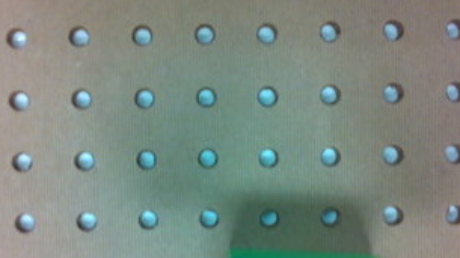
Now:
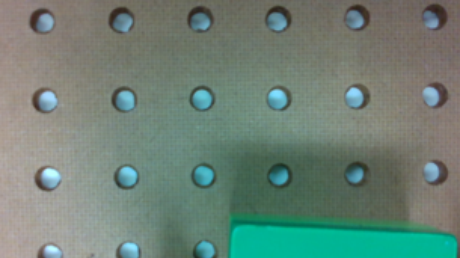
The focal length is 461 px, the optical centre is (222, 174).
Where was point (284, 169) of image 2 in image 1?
[273, 213]
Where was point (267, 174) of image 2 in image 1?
[260, 217]
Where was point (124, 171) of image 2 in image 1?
[146, 215]
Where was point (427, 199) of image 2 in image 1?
[386, 237]
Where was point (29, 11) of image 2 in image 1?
[71, 90]
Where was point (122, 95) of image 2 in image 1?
[145, 155]
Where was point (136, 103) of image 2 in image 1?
[156, 163]
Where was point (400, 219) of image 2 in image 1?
[365, 252]
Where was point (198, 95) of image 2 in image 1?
[204, 155]
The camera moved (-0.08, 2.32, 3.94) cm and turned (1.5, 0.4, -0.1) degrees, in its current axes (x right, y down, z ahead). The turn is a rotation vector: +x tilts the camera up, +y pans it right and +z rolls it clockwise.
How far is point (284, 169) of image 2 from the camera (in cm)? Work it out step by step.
Match in image 1: (273, 213)
Lens distortion: small
With the camera's turn undone = (273, 213) rotated by (-1.5, -0.4, 0.1) degrees = (270, 225)
Disparity in y = 225 − 169 = 56 px
Pixels from centre = 225 − 174 = 51 px
Depth = (focal length × move down − pixels from centre × move ahead) / disparity = (461 × 2.32 − 51 × 3.94) / 56 = (1069.52 − 200.94) / 56 = 868.58 / 56 = 15.5 cm
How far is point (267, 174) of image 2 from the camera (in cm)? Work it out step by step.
Match in image 1: (260, 217)
Lens distortion: small
With the camera's turn undone = (260, 217) rotated by (-1.5, -0.4, 0.1) degrees = (257, 229)
Disparity in y = 229 − 174 = 55 px
Pixels from centre = 229 − 174 = 55 px
Depth = (focal length × move down − pixels from centre × move ahead) / disparity = (461 × 2.32 − 55 × 3.94) / 55 = (1069.52 − 216.7) / 55 = 852.82 / 55 = 15.5 cm
